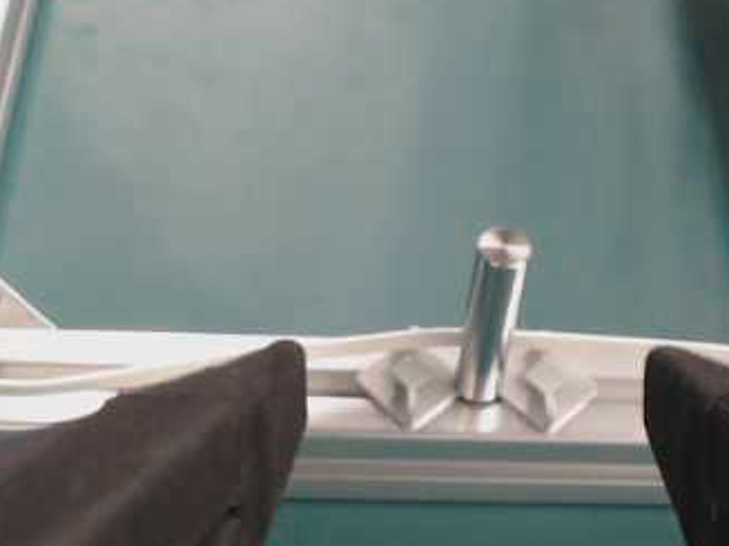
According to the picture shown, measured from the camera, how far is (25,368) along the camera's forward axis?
1.144 feet

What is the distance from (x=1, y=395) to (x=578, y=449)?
14.0 cm

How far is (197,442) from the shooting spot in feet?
0.421

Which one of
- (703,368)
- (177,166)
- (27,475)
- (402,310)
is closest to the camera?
(27,475)

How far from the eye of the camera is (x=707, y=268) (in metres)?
0.424

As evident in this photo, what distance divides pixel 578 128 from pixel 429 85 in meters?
0.051

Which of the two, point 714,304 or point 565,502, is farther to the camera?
point 714,304

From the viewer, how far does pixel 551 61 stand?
0.481 meters

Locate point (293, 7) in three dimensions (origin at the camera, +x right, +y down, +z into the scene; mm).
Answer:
(-24, -91, 490)

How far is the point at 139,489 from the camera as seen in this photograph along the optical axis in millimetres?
114

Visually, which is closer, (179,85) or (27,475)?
(27,475)

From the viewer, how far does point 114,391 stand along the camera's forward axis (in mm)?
344

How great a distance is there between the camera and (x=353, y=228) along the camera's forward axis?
1.396 ft

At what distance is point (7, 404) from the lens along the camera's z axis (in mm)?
343

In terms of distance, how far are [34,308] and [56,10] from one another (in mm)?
130

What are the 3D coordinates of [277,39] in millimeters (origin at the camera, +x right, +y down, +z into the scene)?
(-29, -78, 479)

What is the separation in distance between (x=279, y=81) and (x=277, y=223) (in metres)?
0.063

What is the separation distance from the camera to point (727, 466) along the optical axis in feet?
0.439

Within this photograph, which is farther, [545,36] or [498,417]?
[545,36]

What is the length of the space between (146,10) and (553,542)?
23.6 cm

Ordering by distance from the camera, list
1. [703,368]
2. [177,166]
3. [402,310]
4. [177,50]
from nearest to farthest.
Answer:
[703,368] → [402,310] → [177,166] → [177,50]

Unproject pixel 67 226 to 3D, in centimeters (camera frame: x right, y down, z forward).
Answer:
(-8.6, -1.4, 41.9)

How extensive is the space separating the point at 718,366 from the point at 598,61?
1.135 ft
